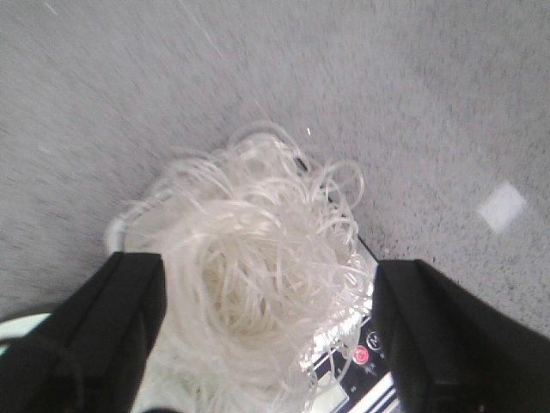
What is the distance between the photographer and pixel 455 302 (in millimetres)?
83

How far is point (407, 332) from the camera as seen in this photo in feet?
0.275

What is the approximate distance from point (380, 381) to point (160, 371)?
0.141m

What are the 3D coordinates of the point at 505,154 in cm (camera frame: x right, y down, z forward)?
(21.9, -3.1, 40.4)

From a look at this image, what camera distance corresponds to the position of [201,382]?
247 millimetres

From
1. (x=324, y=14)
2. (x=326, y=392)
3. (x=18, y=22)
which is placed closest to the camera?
(x=326, y=392)

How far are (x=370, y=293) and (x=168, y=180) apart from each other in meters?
0.167

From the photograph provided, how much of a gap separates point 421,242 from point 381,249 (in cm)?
3.8

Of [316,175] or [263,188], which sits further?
[316,175]

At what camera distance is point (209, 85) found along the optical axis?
0.361 m

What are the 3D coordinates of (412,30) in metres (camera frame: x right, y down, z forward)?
(0.141, -0.162, 0.438)

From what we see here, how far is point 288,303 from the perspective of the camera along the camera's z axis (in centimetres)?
27.0

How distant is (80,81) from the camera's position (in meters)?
0.336

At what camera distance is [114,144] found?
1.060 feet

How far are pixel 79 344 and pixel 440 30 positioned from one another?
0.468 m

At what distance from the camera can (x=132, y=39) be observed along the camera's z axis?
1.182 ft

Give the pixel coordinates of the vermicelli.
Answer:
(259, 268)

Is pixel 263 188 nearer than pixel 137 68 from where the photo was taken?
Yes
